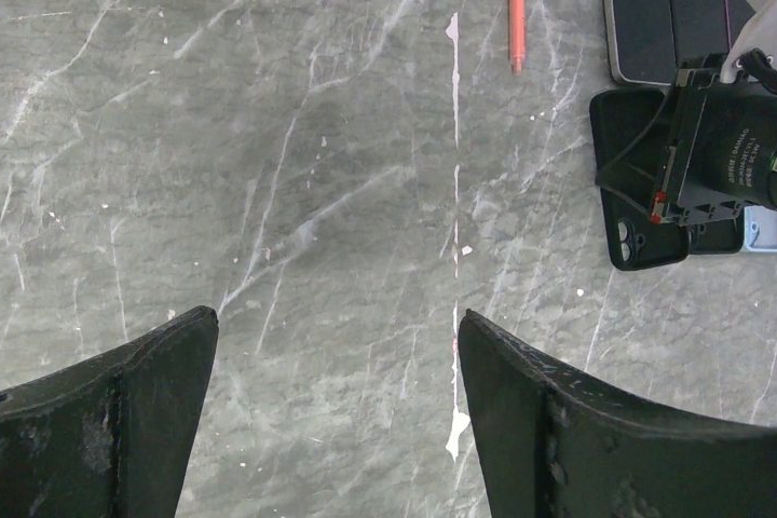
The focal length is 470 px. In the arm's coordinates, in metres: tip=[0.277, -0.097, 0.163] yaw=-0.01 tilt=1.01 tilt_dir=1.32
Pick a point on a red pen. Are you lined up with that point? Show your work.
Red pen: pixel (517, 65)
Going straight down, the gripper lands at: (260, 306)
Gap right in the image ≈ 0.186 m
Gap up in the image ≈ 0.186 m
Image right, in the arm's axes = (cos(yaw), sin(yaw)) = (cos(-0.01), sin(-0.01)) = (1.000, -0.010)
Image up, in the arm's axes = (-sin(yaw), cos(yaw)) = (0.010, 1.000)
Move = gap right * image right + gap up * image up = 0.186 * (1.000, -0.010) + 0.186 * (0.010, 1.000) = (0.188, 0.184) m
New position = tip + move = (0.277, -0.097) + (0.188, 0.184) = (0.465, 0.087) m
Length of the move = sqrt(0.188^2 + 0.184^2) = 0.263 m
Lined up (within 0.02 m)? 0.263 >= 0.02, so no
